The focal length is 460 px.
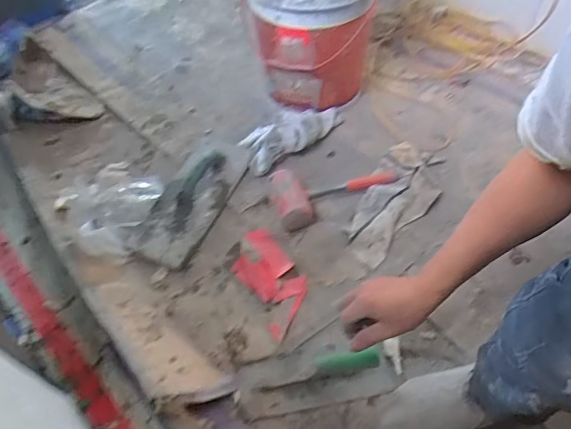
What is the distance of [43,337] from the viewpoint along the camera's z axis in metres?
0.84

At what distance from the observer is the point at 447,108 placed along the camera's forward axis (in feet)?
4.03

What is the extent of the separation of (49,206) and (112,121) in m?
0.30

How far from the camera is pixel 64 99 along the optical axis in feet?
4.14

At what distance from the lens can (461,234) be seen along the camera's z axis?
617 mm

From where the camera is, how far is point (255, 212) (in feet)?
3.33

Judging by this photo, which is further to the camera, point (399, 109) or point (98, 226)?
point (399, 109)

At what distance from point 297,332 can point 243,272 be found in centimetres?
16.2

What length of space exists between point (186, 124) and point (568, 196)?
0.89 m

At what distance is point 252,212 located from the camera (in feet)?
3.32

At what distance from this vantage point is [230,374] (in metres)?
0.78

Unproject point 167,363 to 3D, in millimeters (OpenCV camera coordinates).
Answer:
(-193, 245, 756)

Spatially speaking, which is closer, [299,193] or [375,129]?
[299,193]

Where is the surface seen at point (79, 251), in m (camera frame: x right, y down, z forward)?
(-0.404, 0.072, 0.902)

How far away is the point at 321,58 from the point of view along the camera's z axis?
41.57 inches

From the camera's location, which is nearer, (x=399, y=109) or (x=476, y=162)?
(x=476, y=162)

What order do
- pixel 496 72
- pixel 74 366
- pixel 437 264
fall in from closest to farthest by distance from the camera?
1. pixel 437 264
2. pixel 74 366
3. pixel 496 72

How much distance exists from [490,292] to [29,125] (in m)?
1.13

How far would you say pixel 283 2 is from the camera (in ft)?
3.12

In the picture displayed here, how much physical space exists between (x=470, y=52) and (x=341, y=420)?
1.15m

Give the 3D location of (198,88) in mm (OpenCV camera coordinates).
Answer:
(-243, -352, 1289)

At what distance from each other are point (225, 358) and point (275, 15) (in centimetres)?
71.0

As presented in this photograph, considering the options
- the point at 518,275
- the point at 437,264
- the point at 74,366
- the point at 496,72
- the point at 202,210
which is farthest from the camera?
the point at 496,72
